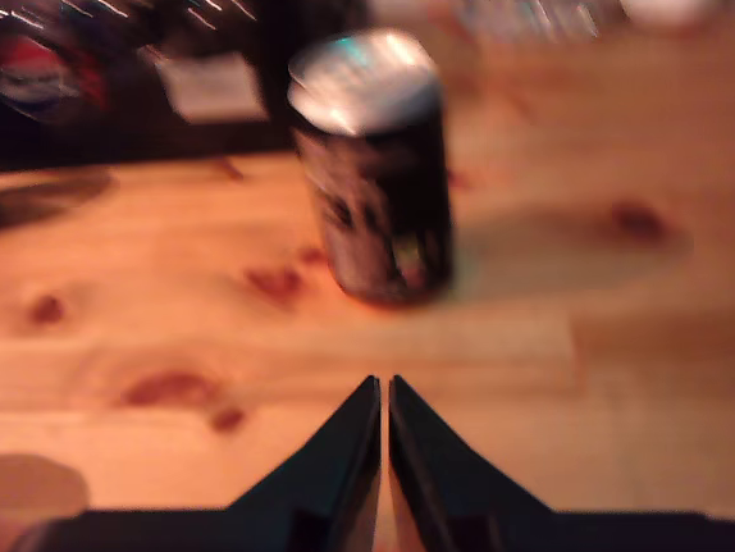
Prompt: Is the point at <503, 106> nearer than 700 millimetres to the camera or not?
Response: yes

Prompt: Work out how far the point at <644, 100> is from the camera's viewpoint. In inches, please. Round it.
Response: 16 inches

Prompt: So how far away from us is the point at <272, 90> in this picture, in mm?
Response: 390 millimetres

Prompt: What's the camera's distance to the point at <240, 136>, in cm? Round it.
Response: 41 centimetres

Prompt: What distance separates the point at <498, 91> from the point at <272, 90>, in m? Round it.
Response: 0.18 metres

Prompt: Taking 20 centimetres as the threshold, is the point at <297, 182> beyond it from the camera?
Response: yes

